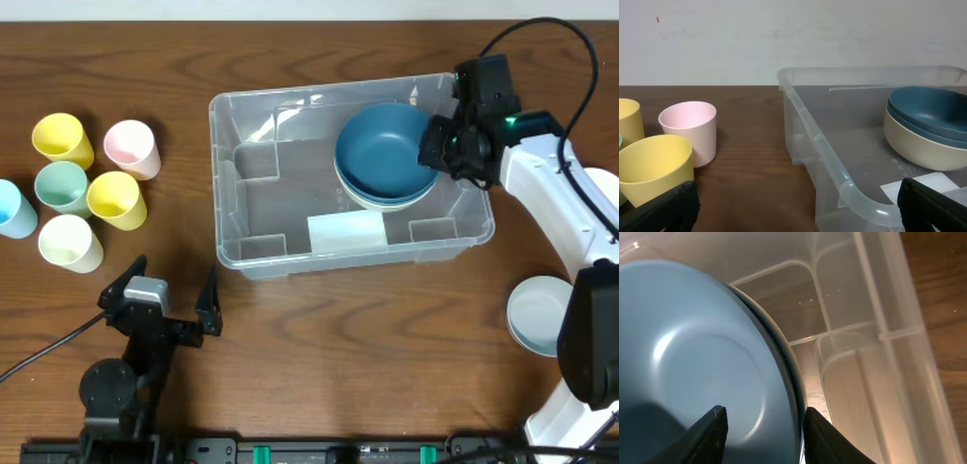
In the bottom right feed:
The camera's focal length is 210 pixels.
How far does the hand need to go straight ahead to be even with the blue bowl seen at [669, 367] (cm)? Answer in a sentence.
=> Projected onto the approach axis, the distance from the fingertips to the blue bowl seen at [669, 367] comes to 7.0 cm.
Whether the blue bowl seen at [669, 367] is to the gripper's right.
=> no
